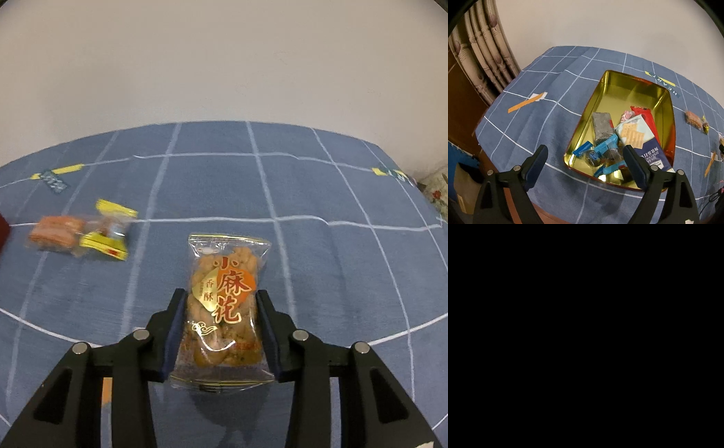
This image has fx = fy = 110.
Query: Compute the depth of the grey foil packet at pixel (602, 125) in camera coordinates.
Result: 0.181 m
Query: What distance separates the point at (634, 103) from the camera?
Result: 0.244 m
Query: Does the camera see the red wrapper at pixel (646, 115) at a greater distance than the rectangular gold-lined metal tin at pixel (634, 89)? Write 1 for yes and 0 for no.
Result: 0
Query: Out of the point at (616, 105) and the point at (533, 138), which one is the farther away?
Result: the point at (616, 105)
